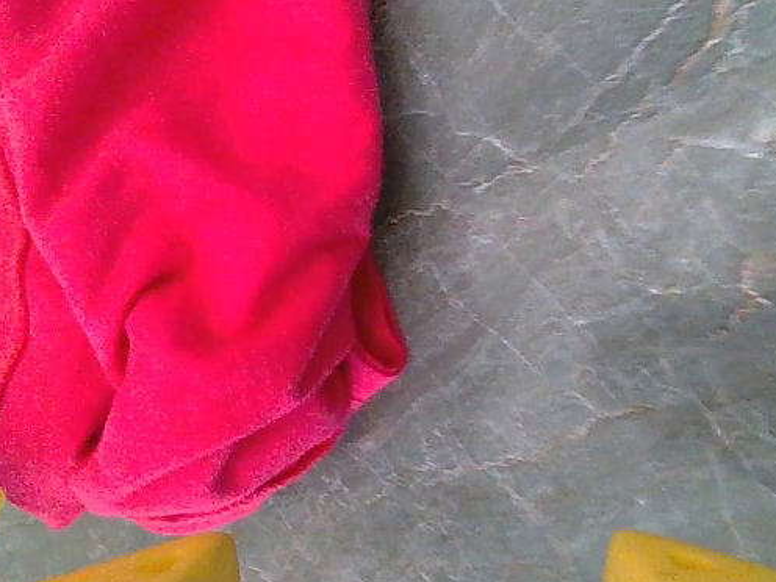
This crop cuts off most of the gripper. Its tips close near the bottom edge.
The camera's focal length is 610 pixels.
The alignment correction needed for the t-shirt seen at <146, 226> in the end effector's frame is 65 mm to the left and 32 mm up.
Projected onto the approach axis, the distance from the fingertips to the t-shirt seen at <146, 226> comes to 72 mm.
